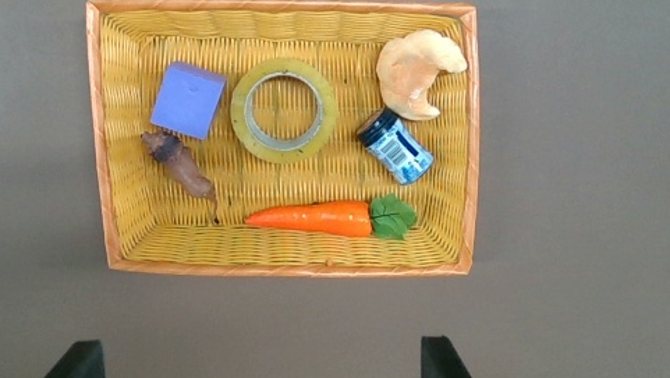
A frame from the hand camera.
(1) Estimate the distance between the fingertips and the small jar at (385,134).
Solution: 43.3 cm.
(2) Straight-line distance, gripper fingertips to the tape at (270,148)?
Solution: 42.4 cm.
